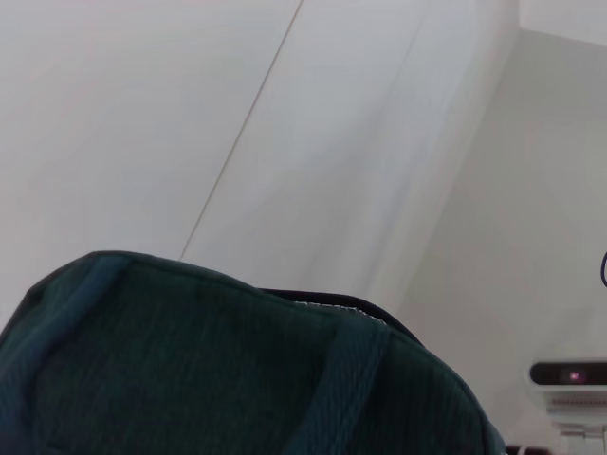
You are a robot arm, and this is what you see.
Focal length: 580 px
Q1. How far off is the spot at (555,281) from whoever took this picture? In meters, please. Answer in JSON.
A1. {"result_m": 1.582}

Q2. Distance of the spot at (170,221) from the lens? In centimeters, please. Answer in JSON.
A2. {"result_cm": 64.3}

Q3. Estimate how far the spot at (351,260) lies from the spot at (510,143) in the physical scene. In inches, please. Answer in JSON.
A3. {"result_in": 30.7}

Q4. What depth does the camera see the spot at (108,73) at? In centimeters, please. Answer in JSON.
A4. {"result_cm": 50.5}

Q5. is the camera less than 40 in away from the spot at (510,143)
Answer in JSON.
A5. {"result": false}

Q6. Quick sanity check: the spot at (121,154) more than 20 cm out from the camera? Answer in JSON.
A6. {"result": true}

